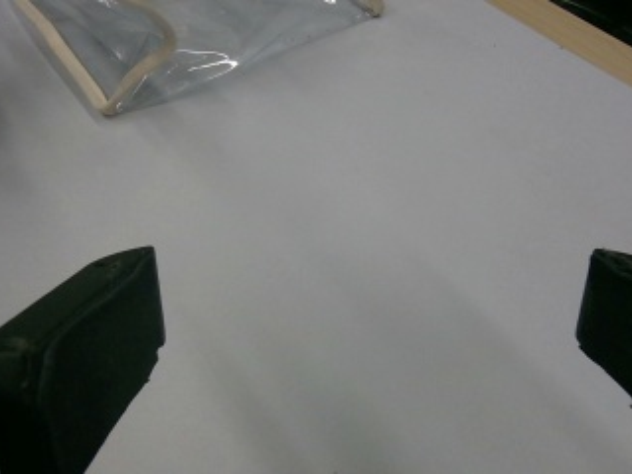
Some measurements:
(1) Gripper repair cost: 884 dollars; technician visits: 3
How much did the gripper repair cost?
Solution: 884 dollars
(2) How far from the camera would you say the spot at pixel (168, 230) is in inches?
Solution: about 9.6 inches
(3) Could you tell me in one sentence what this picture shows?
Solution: Two dark gripper fingers are held over a mostly empty whitish surface, with part of a clear plastic pouch with beige edging at the top left.
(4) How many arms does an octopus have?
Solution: Eight arms
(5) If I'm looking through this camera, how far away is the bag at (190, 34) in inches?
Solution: about 13.7 inches
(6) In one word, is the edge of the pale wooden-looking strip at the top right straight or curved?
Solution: Straight
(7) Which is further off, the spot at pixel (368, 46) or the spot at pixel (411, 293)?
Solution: the spot at pixel (368, 46)
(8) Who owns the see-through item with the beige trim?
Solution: I can't tell from the photo.
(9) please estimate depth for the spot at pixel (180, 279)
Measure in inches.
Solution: about 9.0 inches
